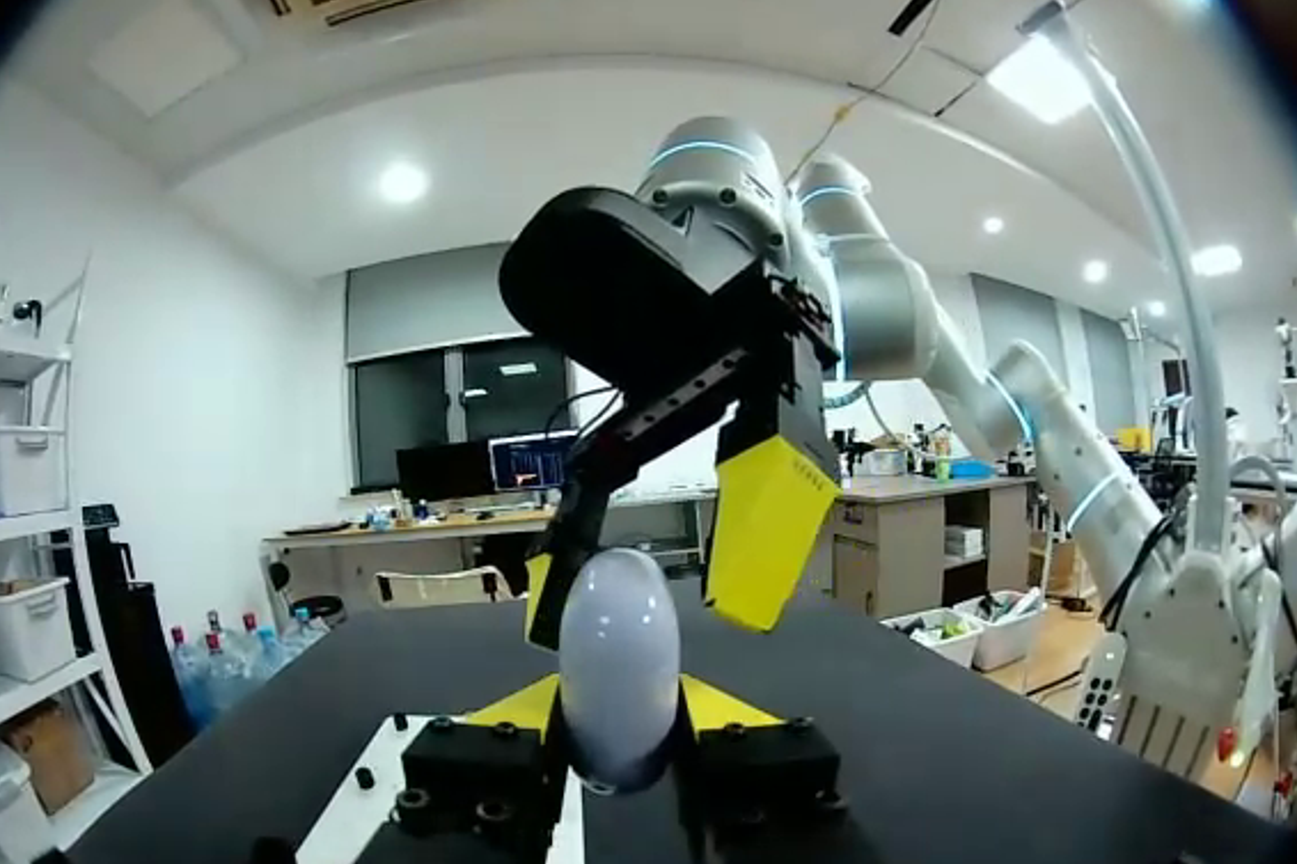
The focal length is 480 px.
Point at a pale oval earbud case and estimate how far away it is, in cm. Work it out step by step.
Location: (619, 624)
Endpoints: (559, 665), (678, 672)
Apparent span = √((678 − 559)² + (672 − 665)²) = 119 px
True span ≈ 2.5 cm
Distance from the camera = focal length × true span / apparent span = 480 × 2.5 / 119 = 10.1 cm
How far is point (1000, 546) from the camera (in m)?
1.691
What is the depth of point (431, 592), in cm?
144.9
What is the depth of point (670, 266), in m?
0.155
